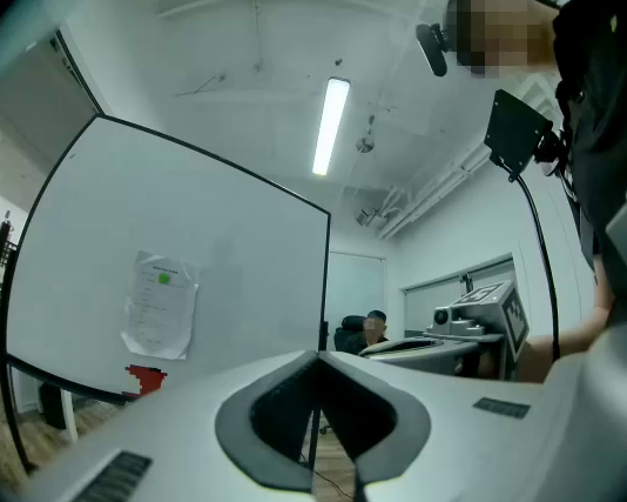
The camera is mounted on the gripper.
the paper at x=160, y=306 depth value	0.4 m
pixel x=346, y=112 depth value	2.0 m
nearest to cam (pixel x=302, y=144|pixel x=335, y=241)	pixel x=302, y=144
pixel x=440, y=208 distance from lens	2.5 m
spatial distance the paper at x=160, y=306 to pixel x=368, y=102	2.7 m
